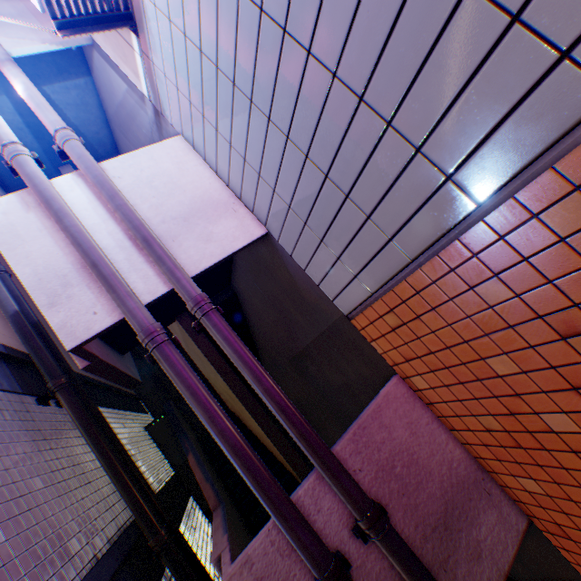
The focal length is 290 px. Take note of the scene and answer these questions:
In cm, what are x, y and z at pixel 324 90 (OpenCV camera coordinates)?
(26, -154, 223)

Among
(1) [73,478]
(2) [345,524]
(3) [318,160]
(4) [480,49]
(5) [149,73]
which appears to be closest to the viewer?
(4) [480,49]

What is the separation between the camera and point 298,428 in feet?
8.87

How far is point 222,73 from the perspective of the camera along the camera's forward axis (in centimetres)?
298

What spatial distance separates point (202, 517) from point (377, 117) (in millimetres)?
9597

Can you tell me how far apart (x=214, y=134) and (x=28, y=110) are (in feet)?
15.3

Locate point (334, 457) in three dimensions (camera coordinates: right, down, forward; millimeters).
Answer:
(409, 1547, 2697)

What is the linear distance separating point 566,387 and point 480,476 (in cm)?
190

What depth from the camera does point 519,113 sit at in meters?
1.49

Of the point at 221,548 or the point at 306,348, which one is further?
the point at 306,348

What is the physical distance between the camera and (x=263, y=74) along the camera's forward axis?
8.50 feet

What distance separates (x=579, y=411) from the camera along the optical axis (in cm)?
214

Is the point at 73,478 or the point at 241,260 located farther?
the point at 241,260

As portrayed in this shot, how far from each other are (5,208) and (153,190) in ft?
5.26

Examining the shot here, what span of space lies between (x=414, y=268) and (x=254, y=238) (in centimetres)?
218

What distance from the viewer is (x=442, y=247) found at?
2250mm

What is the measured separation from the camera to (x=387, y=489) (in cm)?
306

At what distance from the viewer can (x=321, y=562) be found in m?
2.33

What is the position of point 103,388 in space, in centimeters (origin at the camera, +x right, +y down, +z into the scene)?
(-464, 241, 719)

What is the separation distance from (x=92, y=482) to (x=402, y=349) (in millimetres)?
4299

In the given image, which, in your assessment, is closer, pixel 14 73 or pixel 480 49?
pixel 480 49

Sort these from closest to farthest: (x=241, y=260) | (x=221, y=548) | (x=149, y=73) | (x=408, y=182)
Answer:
(x=408, y=182) → (x=221, y=548) → (x=149, y=73) → (x=241, y=260)

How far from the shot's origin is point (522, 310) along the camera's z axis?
2.04m
